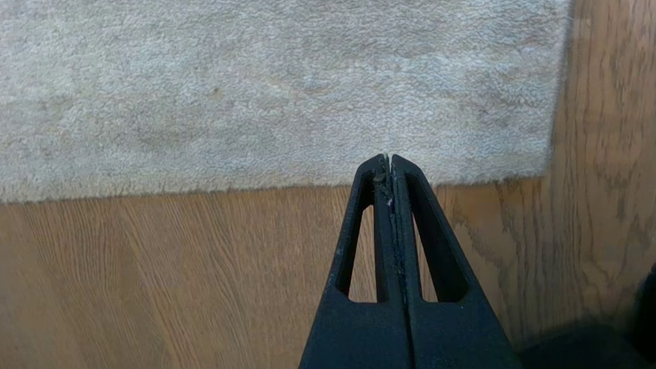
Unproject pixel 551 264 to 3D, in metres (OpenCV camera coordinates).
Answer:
(0.268, 0.097, 0.492)

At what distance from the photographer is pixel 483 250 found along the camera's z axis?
0.494 metres

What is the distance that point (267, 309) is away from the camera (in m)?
0.562

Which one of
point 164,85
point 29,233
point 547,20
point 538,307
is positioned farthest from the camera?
point 29,233

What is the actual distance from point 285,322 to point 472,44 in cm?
40.7

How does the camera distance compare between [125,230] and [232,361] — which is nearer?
[125,230]

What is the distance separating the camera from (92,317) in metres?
0.603

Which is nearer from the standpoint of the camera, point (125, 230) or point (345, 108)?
point (345, 108)

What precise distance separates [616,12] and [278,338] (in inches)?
21.15

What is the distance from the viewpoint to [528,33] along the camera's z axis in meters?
0.385

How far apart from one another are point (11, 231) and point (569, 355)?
27.63 inches

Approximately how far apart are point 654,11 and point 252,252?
0.488 meters

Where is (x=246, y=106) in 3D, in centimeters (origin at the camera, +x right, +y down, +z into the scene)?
(-8.3, -8.0, 44.5)

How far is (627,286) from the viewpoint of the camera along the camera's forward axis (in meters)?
0.492

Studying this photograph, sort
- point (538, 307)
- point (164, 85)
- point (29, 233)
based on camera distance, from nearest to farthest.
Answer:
point (164, 85), point (538, 307), point (29, 233)

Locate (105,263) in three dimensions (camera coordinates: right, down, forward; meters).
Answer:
(-0.289, 0.103, 0.563)

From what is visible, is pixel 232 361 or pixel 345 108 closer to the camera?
pixel 345 108

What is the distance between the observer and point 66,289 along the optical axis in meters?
0.588

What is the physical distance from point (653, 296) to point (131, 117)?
61.4 cm

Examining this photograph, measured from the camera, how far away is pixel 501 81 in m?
0.402

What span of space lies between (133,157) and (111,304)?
23.5 cm

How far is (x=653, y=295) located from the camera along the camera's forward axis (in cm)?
46.1

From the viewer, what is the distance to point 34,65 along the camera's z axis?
456 mm
